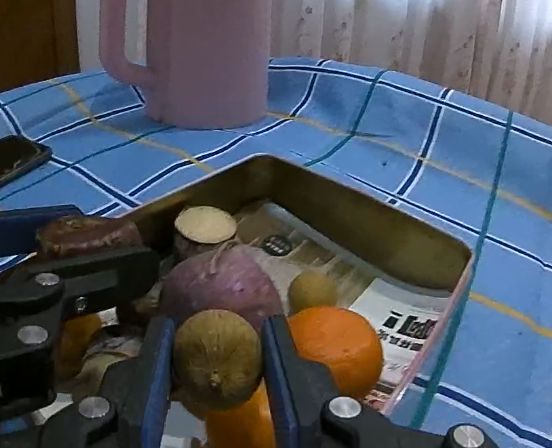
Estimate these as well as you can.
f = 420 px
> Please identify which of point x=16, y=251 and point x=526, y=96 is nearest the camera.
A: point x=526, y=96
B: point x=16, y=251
B
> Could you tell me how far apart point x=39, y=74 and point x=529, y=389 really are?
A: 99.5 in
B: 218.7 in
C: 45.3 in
C
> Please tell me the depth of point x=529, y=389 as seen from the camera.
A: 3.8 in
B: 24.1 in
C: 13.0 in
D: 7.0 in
D
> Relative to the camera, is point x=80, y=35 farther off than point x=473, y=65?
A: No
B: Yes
A
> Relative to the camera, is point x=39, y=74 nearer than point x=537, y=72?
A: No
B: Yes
B
